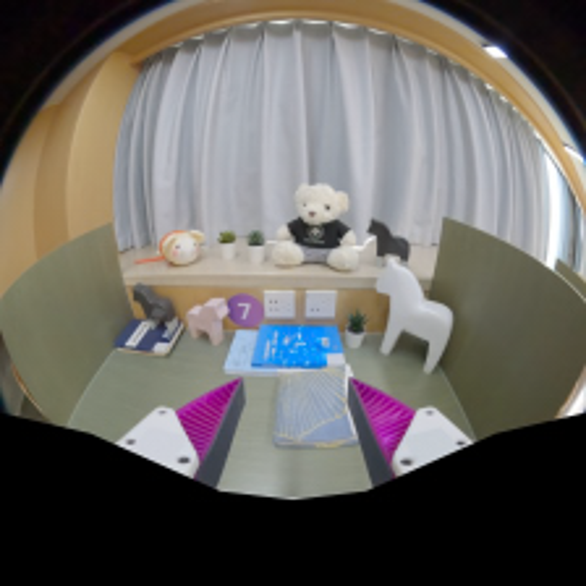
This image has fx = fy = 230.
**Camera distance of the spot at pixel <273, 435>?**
0.398 metres

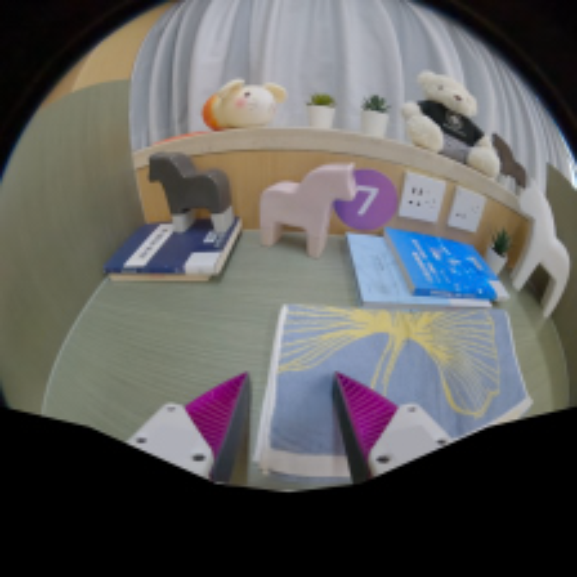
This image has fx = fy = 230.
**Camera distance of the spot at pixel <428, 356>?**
0.201 metres

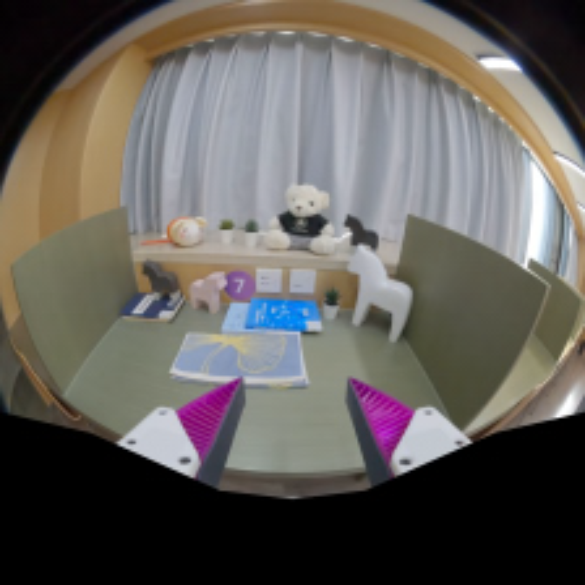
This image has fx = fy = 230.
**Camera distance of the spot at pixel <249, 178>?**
1.080 metres

